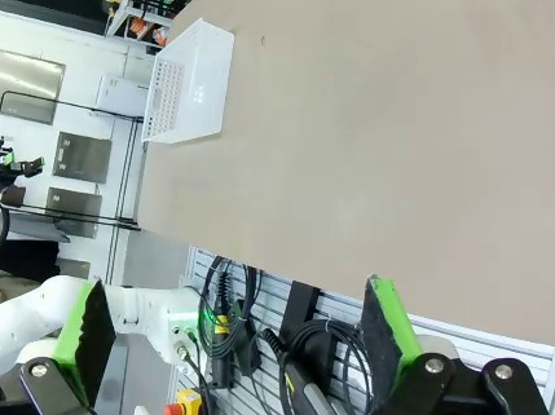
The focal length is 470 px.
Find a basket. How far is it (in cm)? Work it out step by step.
Pixel: (193, 85)
Endpoints: (180, 141), (197, 21)
Span in the image = sqrt((197 - 180)^2 + (141 - 21)^2) = 121 px
True span: about 24.0 cm
Distance = focal length * true span / span in the image = 470 * 24.0 / 121 = 93.2 cm
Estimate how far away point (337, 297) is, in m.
0.70
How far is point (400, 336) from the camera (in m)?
0.10
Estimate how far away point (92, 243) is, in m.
4.26
